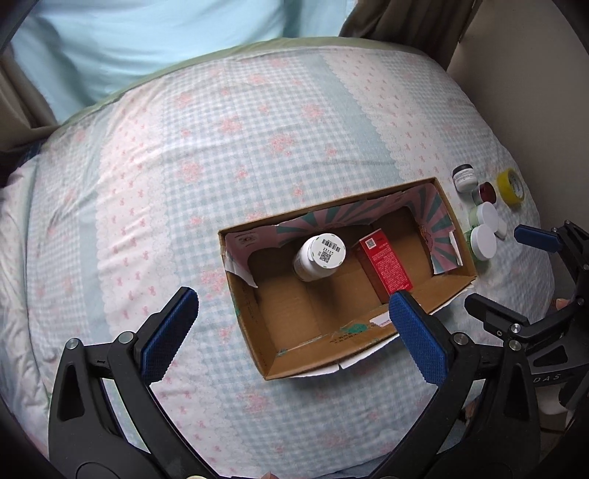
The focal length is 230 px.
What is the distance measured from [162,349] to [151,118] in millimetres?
522

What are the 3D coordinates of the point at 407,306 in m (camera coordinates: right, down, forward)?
(0.054, 0.039, 0.095)

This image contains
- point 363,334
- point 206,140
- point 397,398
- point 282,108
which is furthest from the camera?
point 282,108

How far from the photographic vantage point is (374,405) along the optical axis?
26.6 centimetres

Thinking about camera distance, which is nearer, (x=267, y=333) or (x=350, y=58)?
(x=267, y=333)

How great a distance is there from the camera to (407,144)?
0.418m

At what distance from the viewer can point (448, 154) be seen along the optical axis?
42.3 cm

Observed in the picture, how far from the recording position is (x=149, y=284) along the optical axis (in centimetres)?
30.6

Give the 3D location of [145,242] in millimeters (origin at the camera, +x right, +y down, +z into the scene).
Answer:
(-255, 28, 326)

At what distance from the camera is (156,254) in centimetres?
32.1

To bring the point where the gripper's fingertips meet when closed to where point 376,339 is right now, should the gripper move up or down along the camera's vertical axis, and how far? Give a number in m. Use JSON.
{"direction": "down", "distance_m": 0.091}

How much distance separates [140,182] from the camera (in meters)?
0.357

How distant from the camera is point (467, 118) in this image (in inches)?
18.59

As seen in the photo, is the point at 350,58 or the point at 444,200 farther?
the point at 350,58

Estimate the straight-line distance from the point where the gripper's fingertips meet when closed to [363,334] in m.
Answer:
0.168

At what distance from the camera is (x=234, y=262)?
9.82 inches

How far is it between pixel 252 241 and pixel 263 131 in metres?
0.224

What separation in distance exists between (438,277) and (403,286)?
0.082m

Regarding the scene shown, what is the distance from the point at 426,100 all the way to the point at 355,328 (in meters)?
0.589

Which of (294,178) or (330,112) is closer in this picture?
(294,178)

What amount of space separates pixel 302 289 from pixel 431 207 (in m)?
0.238

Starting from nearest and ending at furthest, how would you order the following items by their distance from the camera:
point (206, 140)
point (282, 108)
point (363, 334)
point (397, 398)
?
point (363, 334) → point (397, 398) → point (206, 140) → point (282, 108)

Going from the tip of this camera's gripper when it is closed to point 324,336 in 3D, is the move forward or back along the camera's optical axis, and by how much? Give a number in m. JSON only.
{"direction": "forward", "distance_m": 0.155}

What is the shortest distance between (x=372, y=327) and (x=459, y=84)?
1.044 m

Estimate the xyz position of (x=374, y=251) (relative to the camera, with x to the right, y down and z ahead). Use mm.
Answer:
(113, 37, 309)

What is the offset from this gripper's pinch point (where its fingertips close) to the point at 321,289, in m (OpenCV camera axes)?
(0.040, 0.060, 0.194)

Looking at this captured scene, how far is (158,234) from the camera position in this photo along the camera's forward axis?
0.332 metres
